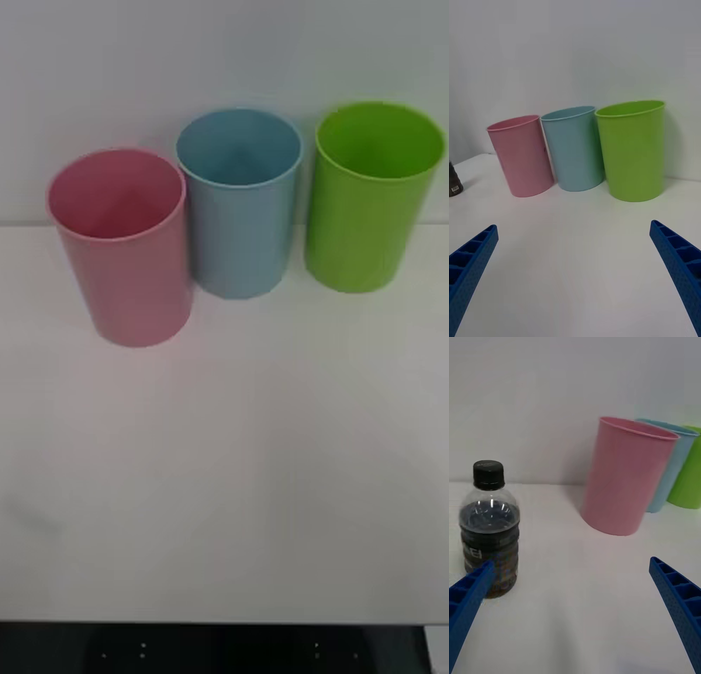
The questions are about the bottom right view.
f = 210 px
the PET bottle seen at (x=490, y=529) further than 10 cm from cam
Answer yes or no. Yes.
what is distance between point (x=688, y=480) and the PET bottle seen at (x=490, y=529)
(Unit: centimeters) 58.6 cm.
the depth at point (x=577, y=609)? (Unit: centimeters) 28.5 cm.
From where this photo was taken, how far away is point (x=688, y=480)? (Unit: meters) 0.608 m.
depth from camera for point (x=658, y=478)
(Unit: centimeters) 42.3 cm.
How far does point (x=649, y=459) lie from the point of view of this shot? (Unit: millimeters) 372 mm.
